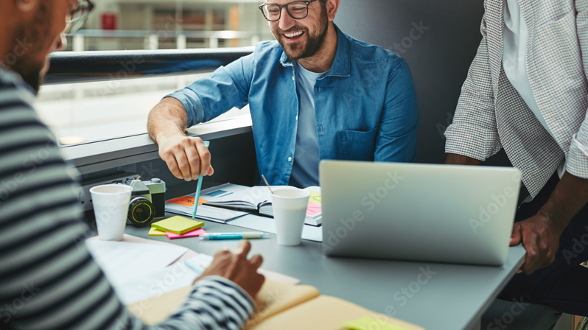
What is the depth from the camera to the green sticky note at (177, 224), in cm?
122.3
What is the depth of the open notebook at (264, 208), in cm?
138.2
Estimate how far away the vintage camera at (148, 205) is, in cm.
127.2
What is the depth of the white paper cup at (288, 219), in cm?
112.0
